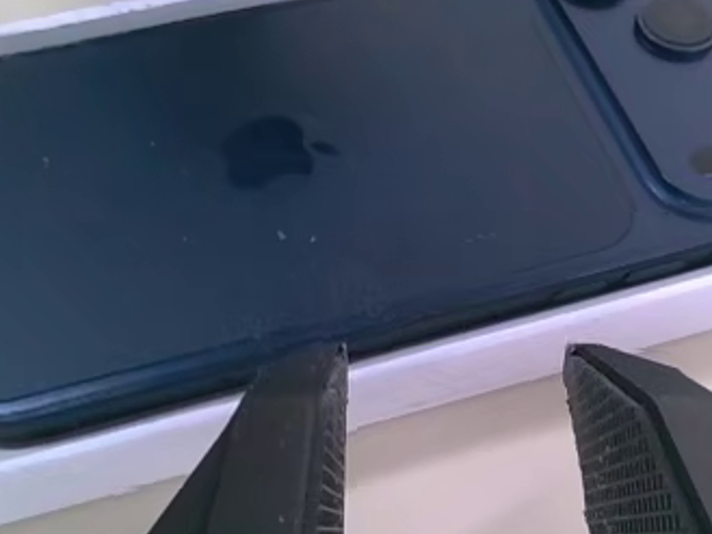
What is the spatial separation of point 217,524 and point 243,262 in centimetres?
7.4

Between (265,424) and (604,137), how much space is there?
100 mm

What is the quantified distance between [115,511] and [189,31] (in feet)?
0.299

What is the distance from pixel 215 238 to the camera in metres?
0.139

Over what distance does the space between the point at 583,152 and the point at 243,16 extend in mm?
71

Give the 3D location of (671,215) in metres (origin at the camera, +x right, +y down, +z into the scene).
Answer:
(0.053, -0.009, 0.143)

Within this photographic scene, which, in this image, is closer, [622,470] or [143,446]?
[622,470]

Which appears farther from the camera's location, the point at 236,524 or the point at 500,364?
the point at 500,364

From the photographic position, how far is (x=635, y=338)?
14.5 cm

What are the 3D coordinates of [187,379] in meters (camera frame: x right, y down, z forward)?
(-0.025, 0.017, 0.126)

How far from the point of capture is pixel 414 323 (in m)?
0.130

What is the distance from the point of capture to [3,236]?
0.461ft

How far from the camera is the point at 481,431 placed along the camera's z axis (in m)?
0.138

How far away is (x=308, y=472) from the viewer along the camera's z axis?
0.069 metres

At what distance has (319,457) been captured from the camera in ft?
0.233

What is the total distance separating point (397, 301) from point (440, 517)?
3.4 cm

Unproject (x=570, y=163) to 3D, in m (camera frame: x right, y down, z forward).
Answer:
(0.037, -0.018, 0.149)

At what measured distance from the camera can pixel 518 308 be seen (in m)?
0.134

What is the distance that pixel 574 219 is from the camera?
141 millimetres
